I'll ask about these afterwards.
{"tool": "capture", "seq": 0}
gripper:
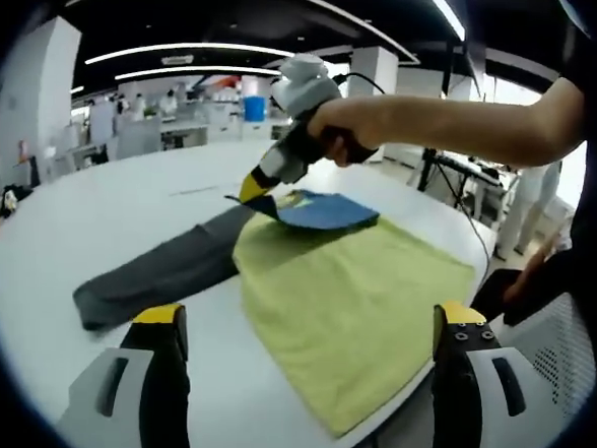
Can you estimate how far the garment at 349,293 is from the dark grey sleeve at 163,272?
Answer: About 25.1 cm apart.
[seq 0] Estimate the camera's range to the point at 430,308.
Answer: I'd say 23.8 cm.
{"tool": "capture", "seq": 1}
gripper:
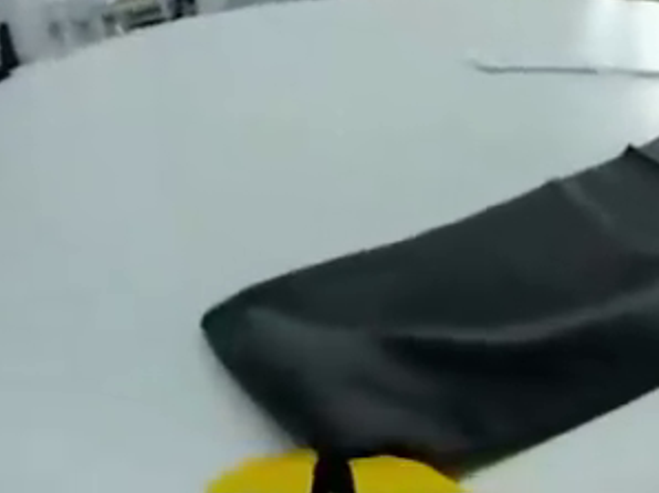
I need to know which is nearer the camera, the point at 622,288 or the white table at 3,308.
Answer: The point at 622,288 is closer.
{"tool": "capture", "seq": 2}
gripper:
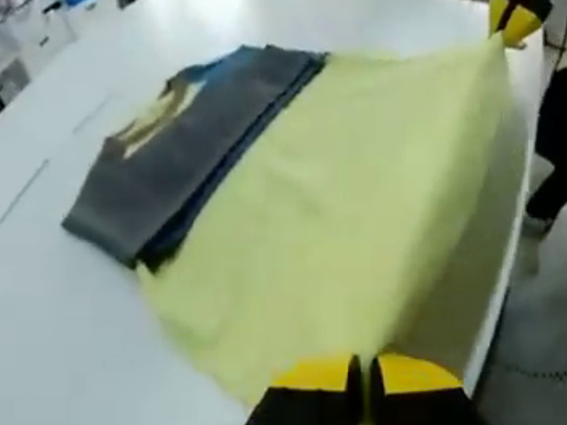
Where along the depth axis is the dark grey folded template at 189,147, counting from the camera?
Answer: About 33.1 cm.
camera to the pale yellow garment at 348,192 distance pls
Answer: Its depth is about 25.8 cm.
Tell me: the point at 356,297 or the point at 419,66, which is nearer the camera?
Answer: The point at 356,297, it seems.
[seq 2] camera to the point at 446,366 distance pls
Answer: Depth: 16.8 cm.
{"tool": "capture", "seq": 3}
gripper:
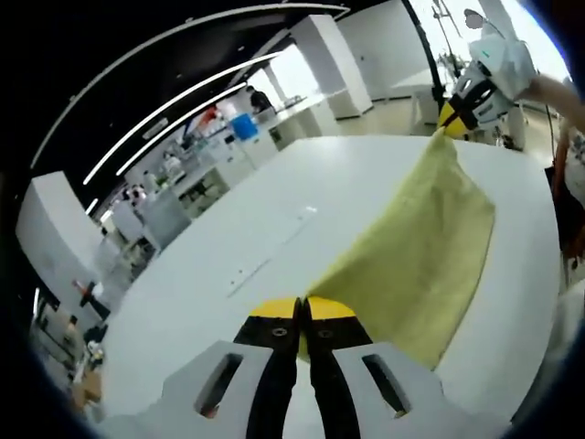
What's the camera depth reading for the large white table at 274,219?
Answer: Its depth is about 53.5 cm.
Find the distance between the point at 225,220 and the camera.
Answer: That's 68.0 cm.
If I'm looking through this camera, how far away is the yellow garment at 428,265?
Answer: It's roughly 14.2 cm from the lens.
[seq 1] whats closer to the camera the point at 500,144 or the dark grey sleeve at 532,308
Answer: The dark grey sleeve at 532,308 is nearer.
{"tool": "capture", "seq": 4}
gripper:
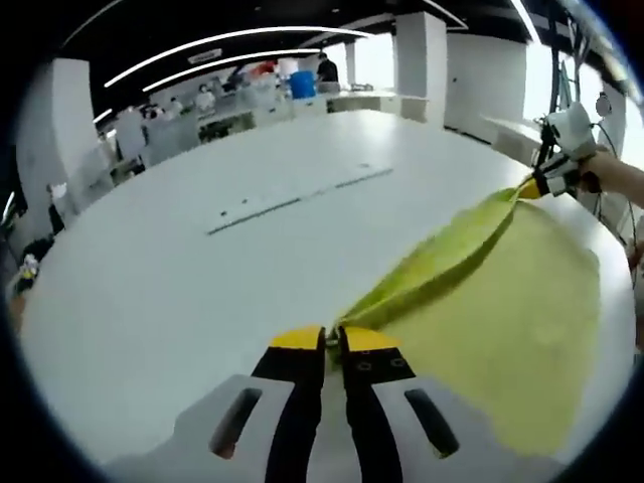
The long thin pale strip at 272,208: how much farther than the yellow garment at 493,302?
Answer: The long thin pale strip at 272,208 is farther by 12.3 cm.
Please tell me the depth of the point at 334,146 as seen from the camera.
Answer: Around 42.6 cm.
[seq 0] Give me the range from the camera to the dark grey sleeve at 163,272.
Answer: Estimated at 24.9 cm.
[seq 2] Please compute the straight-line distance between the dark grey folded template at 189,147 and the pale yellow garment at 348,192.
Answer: Approximately 17.0 cm.
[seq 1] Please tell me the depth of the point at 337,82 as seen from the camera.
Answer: It's about 39.5 cm away.
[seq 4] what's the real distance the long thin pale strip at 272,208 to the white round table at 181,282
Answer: 13.6 cm or so.
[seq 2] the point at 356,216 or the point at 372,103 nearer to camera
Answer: Should be the point at 356,216.
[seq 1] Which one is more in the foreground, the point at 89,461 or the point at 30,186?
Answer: Looks like the point at 89,461.
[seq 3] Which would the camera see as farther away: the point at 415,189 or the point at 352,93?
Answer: It would be the point at 352,93.
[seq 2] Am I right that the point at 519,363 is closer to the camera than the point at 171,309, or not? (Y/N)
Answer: Y
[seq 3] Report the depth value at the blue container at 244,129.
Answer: 231.0 cm.
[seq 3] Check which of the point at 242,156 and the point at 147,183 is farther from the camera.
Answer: It's the point at 147,183.
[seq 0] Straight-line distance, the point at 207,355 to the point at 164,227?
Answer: About 26.6 cm.
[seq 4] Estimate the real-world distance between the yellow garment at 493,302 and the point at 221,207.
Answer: About 32.3 cm.
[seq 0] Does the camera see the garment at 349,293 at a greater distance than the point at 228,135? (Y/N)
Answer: N
